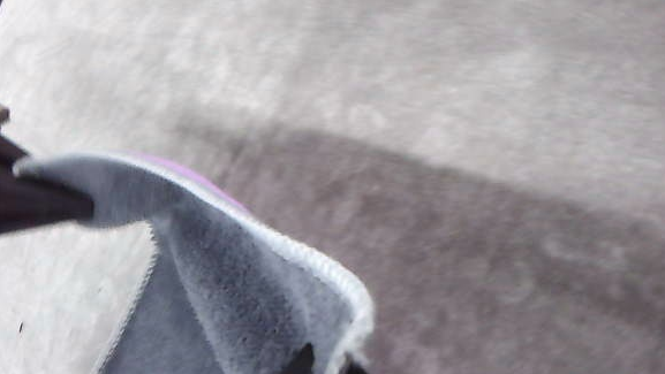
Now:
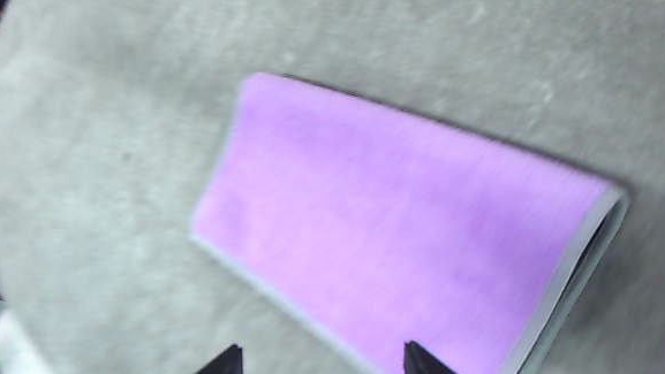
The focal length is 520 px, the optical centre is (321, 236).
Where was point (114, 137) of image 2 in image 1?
[15, 298]
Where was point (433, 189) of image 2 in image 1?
out of view
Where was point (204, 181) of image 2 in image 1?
out of view
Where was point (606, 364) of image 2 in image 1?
out of view
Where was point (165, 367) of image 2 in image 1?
out of view
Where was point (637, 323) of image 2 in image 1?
out of view
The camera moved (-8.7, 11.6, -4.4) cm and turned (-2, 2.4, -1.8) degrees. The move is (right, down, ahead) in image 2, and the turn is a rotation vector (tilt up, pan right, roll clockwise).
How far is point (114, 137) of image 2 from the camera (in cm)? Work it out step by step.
Same point in image 1: (15, 298)
Lens distortion: small
Corrected for the turn = (15, 298) rotated by (2, -2.4, 1.8) degrees = (-16, 271)
Disparity in y = 271 − 137 = 134 px
Pixels from centre = 271 − 236 = 35 px
Depth = (focal length × move down − pixels from centre × move ahead) ÷ disparity = (520 × 11.6 − 35 × (-4.4)) ÷ 134 = (6032 − (-154)) ÷ 134 = 6186 ÷ 134 = 46.2 cm
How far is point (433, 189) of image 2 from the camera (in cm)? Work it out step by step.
Same point in image 1: out of view, so can't triangulate
Estimated depth ≈ 25.0 cm
